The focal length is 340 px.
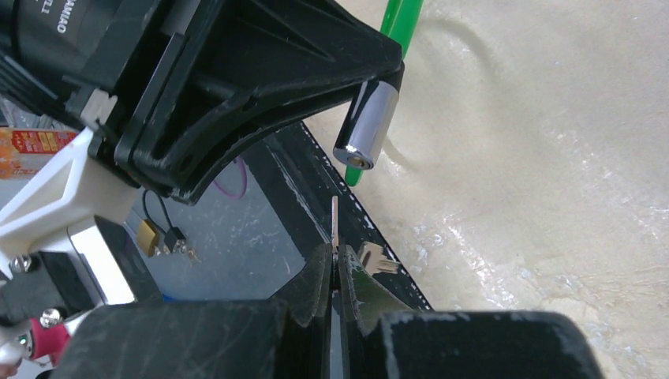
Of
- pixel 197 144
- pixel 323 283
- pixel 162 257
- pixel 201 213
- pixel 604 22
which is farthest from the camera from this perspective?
pixel 162 257

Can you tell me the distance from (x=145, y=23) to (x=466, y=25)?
31.2 cm

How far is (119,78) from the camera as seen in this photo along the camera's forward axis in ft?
0.337

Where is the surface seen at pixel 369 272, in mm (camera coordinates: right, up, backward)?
(34, -93, -407)

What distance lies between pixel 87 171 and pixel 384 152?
0.312 m

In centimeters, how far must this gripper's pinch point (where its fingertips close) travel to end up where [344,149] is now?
4.7

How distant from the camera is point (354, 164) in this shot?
0.542ft

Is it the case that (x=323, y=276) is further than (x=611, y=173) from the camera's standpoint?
No

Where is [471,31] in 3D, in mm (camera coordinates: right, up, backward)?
(127, 159, -331)

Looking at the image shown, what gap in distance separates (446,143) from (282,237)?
0.822 ft

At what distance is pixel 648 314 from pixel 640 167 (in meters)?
0.123

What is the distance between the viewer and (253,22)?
0.462 ft

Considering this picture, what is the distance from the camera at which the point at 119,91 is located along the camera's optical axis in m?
0.104

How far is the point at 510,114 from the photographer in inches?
12.66

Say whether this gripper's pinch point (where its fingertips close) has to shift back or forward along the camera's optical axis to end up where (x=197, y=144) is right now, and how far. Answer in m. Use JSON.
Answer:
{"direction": "back", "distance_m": 0.029}

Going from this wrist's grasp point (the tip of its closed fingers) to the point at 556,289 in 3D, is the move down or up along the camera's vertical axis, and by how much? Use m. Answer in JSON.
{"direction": "down", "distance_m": 0.063}

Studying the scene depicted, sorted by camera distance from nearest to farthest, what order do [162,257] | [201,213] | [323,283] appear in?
[323,283] → [201,213] → [162,257]

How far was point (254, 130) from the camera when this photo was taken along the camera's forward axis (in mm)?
158

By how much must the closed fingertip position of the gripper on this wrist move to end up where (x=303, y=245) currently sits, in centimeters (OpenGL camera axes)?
(-4.8, -4.2, -30.8)

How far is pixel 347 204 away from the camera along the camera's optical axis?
0.420 meters

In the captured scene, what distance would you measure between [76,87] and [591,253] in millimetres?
370

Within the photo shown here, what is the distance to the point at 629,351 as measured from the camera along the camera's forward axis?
29.3cm

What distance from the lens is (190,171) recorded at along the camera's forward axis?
0.127 m

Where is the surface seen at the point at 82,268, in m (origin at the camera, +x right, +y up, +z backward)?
(-0.086, -0.025, -0.113)

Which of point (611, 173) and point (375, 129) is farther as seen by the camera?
point (611, 173)

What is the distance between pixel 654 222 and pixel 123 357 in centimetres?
36.9

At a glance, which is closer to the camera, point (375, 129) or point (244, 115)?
point (244, 115)
